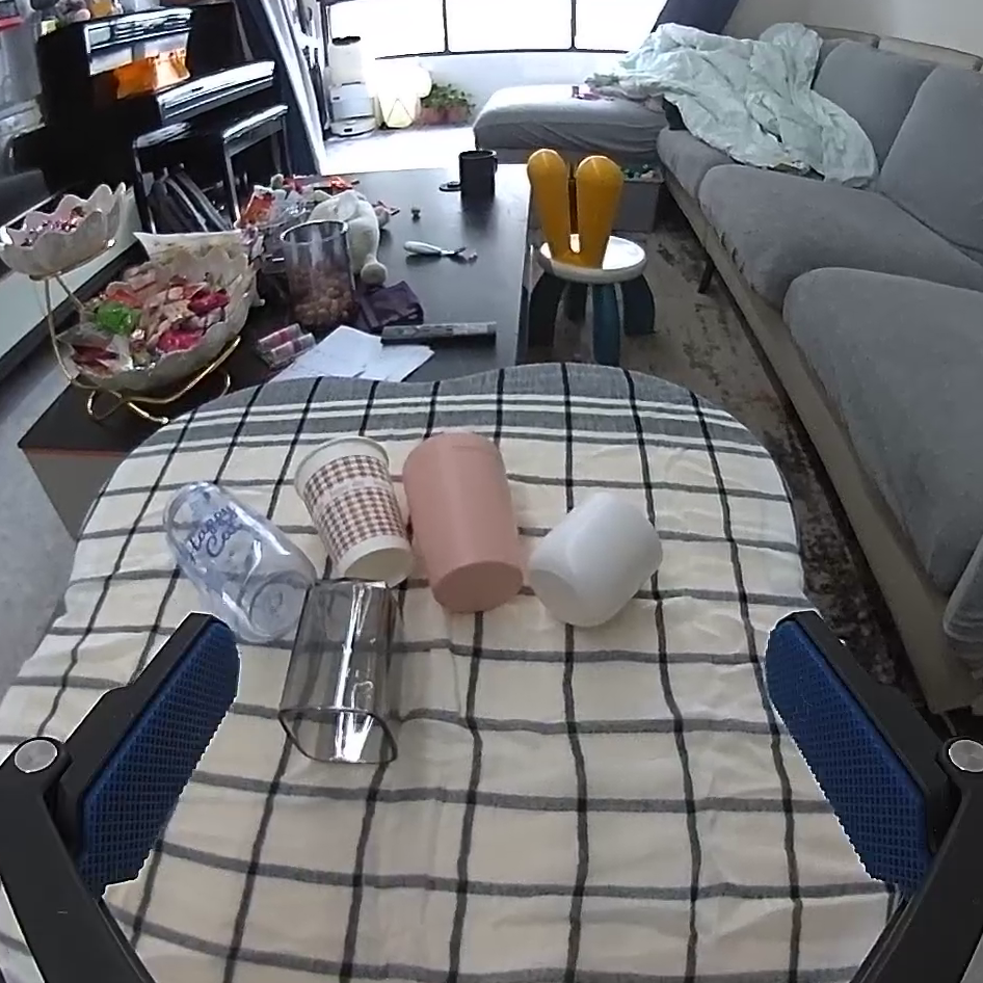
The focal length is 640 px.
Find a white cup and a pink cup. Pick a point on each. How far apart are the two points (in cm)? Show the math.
White cup: pixel (592, 563), depth ≈ 36.7 cm
Pink cup: pixel (466, 535), depth ≈ 38.9 cm
Gap in the image plane ≈ 7.6 cm
Depth gap = 38.9 - 36.7 = 2.2 cm
Total distance = √(gap in the image plane² + depth gap²) = √(7.6² + 2.2²) = 7.9 cm
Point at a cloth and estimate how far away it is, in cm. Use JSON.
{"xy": [598, 864], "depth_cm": 27.2}
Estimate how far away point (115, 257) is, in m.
2.00
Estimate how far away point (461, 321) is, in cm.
89.9
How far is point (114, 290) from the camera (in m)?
0.79
